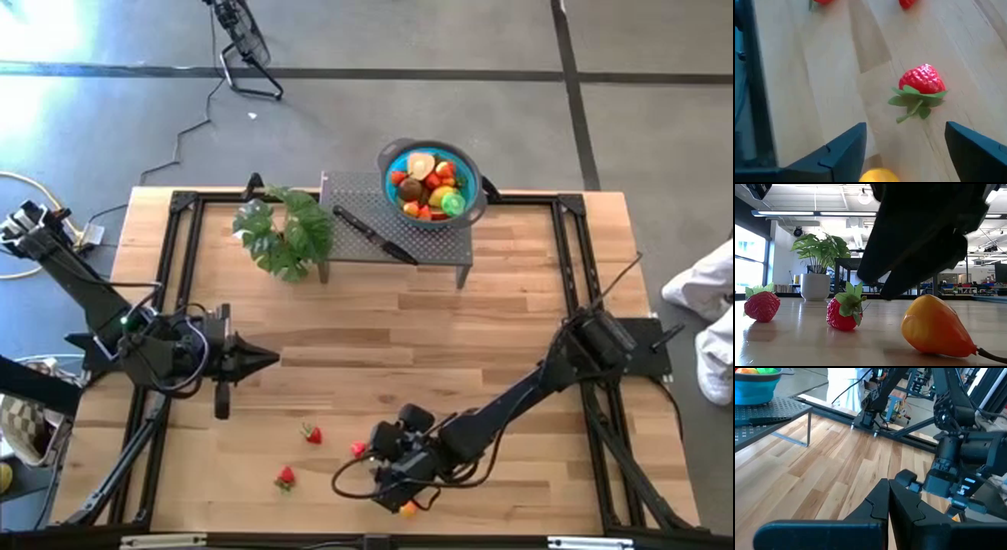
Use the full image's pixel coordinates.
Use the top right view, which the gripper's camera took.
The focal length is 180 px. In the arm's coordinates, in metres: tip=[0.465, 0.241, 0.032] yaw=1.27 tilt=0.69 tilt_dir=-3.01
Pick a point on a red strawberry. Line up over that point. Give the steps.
Red strawberry: pixel (922, 85)
Spot straight below the gripper: (918, 131)
Offset right in the image ≈ 0.008 m
Offset up in the image ≈ 0.028 m
Image right, in the arm's axes = (cos(yaw), sin(yaw)) = (cos(1.27), sin(1.27)) = (0.296, 0.955)
Image up, in the arm's axes = (-sin(yaw), cos(yaw)) = (-0.955, 0.296)
Move = offset right × image right + offset up × image up = 0.008 × (0.296, 0.955) + 0.028 × (-0.955, 0.296) = (-0.024, 0.016) m
New position = tip + move = (0.465, 0.241) + (-0.024, 0.016) = (0.441, 0.257) m
Length of the move = √((-0.024)² + 0.016²) = 0.029 m
Lined up to begin with (within 0.02 m)? 0.029 ≥ 0.02, so no
